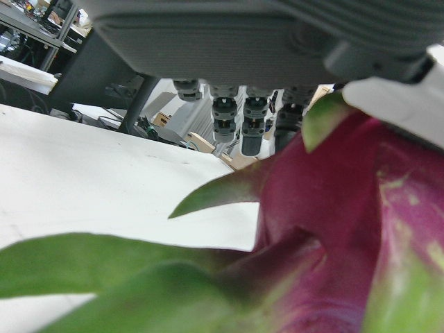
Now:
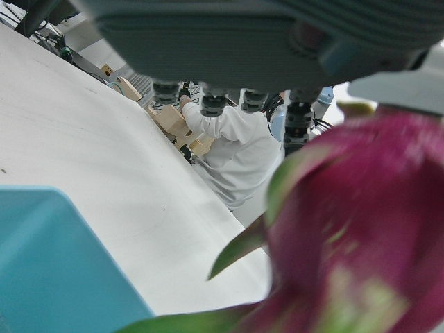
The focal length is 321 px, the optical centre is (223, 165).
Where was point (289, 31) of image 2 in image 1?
on the gripper
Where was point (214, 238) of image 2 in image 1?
hidden
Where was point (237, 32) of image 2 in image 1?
on the gripper
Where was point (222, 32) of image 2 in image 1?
on the gripper
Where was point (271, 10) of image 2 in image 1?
on the gripper
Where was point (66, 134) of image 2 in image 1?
hidden
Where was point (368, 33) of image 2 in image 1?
on the gripper
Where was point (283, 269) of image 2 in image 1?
on the gripper
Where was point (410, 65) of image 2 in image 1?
on the gripper
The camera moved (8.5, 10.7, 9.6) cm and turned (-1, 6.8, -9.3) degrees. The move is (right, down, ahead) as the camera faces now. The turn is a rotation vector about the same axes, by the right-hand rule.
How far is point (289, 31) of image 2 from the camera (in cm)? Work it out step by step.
Match in image 1: it moves with the camera, so can't triangulate
Depth ≈ 7.5 cm
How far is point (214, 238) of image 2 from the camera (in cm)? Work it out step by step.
Match in image 1: hidden, so can't triangulate
Depth ≈ 72.6 cm
